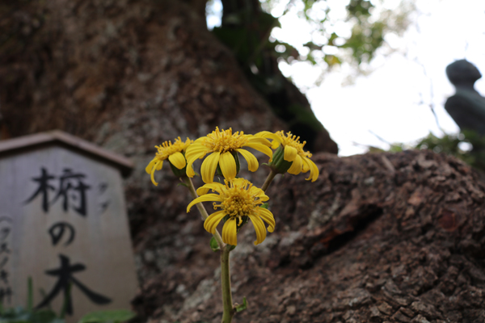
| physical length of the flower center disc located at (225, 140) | 1.0 inches |
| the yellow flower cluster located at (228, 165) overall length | 3.7 inches |
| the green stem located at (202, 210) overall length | 2.0 inches |
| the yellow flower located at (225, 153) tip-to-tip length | 1.9 inches |
